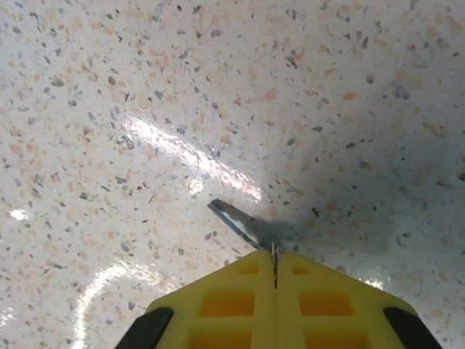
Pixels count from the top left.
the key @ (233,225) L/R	Left
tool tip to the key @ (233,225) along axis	0.017 metres
